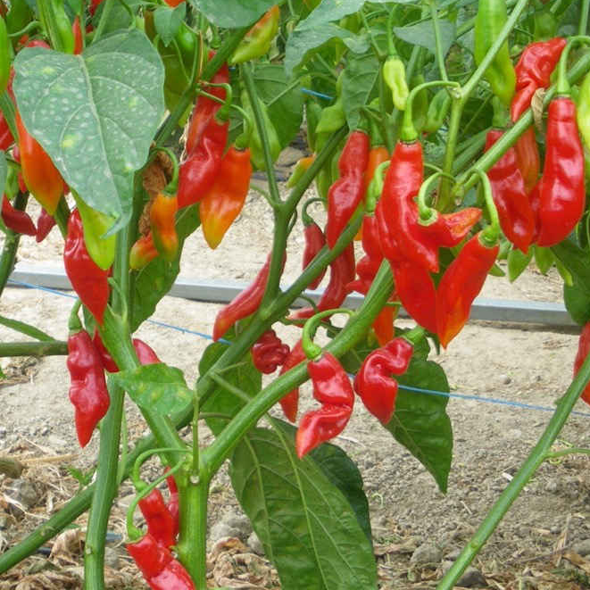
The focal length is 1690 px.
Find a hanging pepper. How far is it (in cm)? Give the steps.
Position in the image: (561, 168)
Opposite edges: (556, 243), (565, 54)
Apparent span = sqrt((565 - 556)^2 + (243 - 54)^2) = 189 px
Real span: about 8.6 cm
Depth = focal length * real span / apparent span = 1690 * 8.6 / 189 = 76.9 cm
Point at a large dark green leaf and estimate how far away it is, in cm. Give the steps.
Position in the image: (94, 113)
Opposite edges: (85, 51), (120, 222)
Apparent span = sqrt((120 - 85)^2 + (222 - 51)^2) = 175 px
Real span: about 7.0 cm
Depth = focal length * real span / apparent span = 1690 * 7.0 / 175 = 67.6 cm
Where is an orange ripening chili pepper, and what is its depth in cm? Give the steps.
Position in the image: (38, 170)
Opposite edges: (16, 113), (55, 209)
Apparent span = sqrt((55 - 16)^2 + (209 - 113)^2) = 104 px
Real span: about 4.8 cm
Depth = focal length * real span / apparent span = 1690 * 4.8 / 104 = 78.0 cm
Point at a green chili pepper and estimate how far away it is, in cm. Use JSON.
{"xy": [489, 33], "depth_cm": 75.2}
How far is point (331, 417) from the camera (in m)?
0.795
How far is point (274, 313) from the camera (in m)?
0.942
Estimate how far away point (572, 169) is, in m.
0.762
